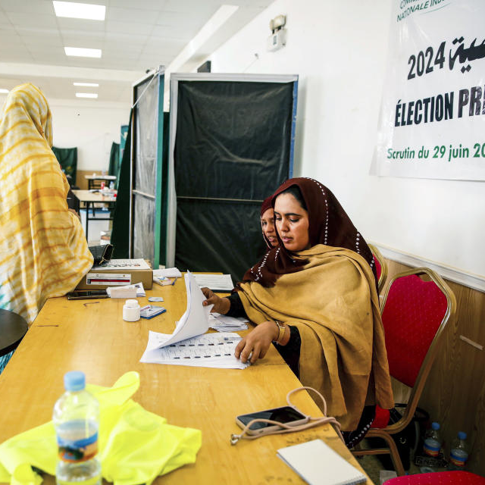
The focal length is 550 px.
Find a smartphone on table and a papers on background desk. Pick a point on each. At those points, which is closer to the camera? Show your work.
Smartphone on table: at (273, 416), depth: about 133.1 cm
Papers on background desk: at (193, 338), depth: about 176.1 cm
Comparison: 133.1 < 176.1
Closer: smartphone on table
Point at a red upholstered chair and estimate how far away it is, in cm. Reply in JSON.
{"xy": [410, 345], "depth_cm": 208.8}
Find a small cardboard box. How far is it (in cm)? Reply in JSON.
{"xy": [118, 274], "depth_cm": 225.6}
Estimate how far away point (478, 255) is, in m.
2.137
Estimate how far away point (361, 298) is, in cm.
173.3
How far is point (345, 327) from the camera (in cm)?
171.6
